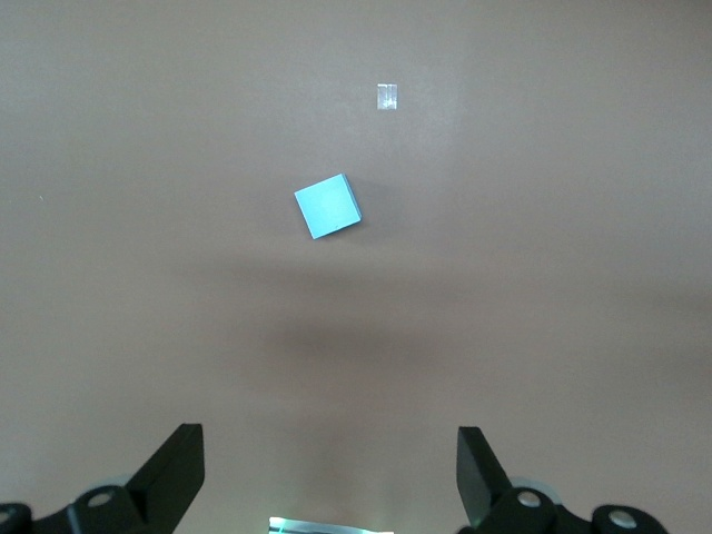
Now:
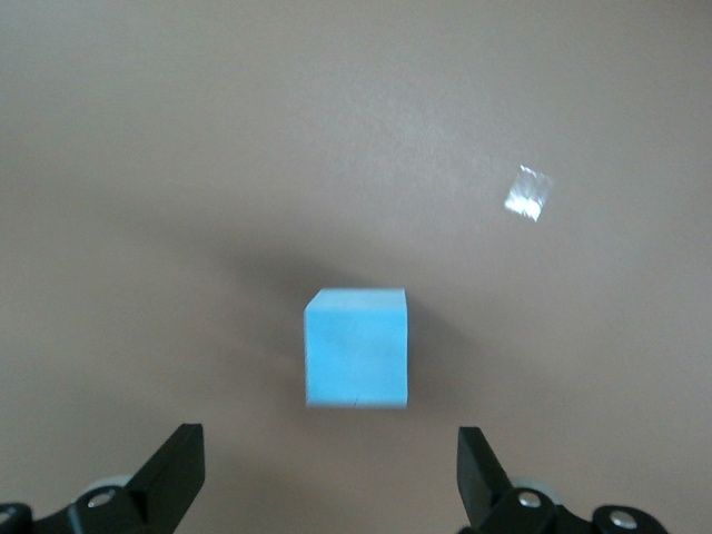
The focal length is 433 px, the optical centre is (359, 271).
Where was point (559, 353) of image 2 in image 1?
[438, 176]
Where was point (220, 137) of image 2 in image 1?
[219, 131]
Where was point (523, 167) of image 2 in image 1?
[379, 84]
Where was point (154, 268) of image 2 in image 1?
[210, 215]
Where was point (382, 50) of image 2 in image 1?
[283, 53]
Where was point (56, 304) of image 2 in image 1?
[166, 256]
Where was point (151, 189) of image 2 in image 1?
[194, 173]
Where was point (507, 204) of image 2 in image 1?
[379, 107]
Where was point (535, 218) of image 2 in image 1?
[396, 108]
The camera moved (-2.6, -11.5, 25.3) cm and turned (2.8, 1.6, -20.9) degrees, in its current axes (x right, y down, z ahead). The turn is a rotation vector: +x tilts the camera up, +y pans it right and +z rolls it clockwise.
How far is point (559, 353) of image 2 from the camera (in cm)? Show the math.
Match in image 1: (438, 176)
Lens distortion: small
Without the rotation = (438, 176) rotated by (-2.8, -1.6, 20.9) degrees = (450, 230)
Disparity in y = 230 - 353 = -123 px
Pixels from centre = 230 - 271 = -41 px
Depth = (focal length * move down - pixels from centre * move ahead) / disparity = (433 * (-11.5) - (-41) * 25.3) / (-123) = (-4979.5 - (-1037.3)) / (-123) = -3942.2 / (-123) = 32.1 cm
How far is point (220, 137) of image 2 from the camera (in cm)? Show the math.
Match in image 1: (219, 131)
Lens distortion: small
Without the rotation = (219, 131) rotated by (-2.8, -1.6, 20.9) degrees = (263, 110)
Disparity in x = 263 - 220 = 43 px
Pixels from centre = 263 - 359 = -96 px
Depth = (focal length * move right - pixels from centre * move ahead) / disparity = (433 * (-2.6) - (-96) * 25.3) / 43 = (-1125.8 - (-2428.8)) / 43 = 1303 / 43 = 30.3 cm
